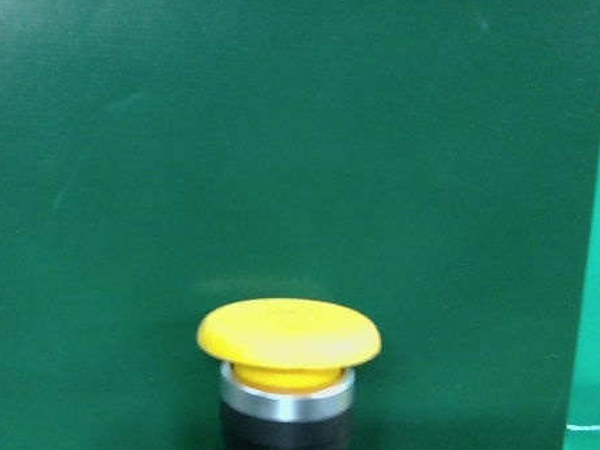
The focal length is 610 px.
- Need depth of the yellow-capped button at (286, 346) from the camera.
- about 12.4 centimeters
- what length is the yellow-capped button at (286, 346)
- about 3.9 centimeters
